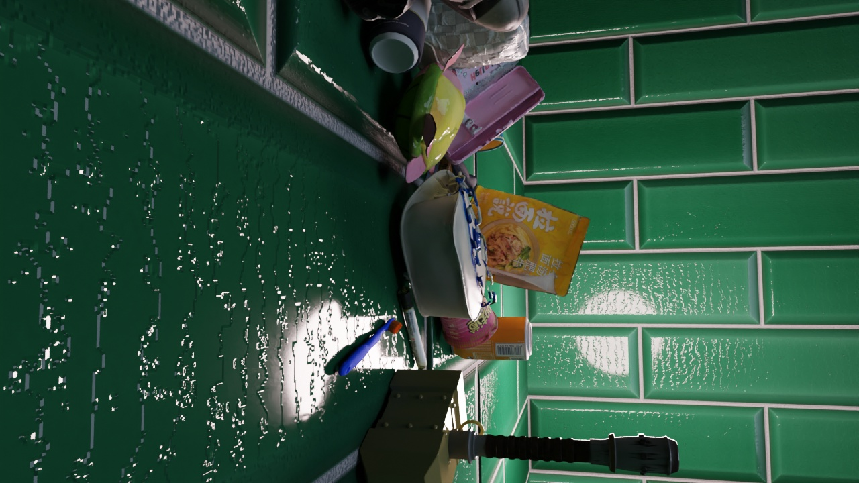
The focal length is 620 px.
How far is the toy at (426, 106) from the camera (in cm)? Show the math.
Opposite edges: (464, 46), (407, 160)
Physical size across the view: about 16.5 cm
Size in the image = sqrt((464 - 407)^2 + (160 - 46)^2) = 127 px
Depth = focal length * physical size / size in the image = 620 * 16.5 / 127 = 80.6 cm
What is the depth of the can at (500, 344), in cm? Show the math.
Opposite edges: (452, 348), (531, 350)
Physical size across the view: about 14.6 cm
Size in the image = sqrt((531 - 452)^2 + (350 - 348)^2) = 79 px
Depth = focal length * physical size / size in the image = 620 * 14.6 / 79 = 114.6 cm
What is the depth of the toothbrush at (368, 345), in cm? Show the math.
Opposite edges: (338, 374), (399, 321)
Physical size across the view: about 8.7 cm
Size in the image = sqrt((399 - 338)^2 + (374 - 321)^2) = 81 px
Depth = focal length * physical size / size in the image = 620 * 8.7 / 81 = 66.6 cm
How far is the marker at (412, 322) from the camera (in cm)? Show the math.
Opposite edges: (402, 287), (423, 369)
Physical size across the view: about 11.5 cm
Size in the image = sqrt((423 - 402)^2 + (369 - 287)^2) = 85 px
Depth = focal length * physical size / size in the image = 620 * 11.5 / 85 = 83.9 cm
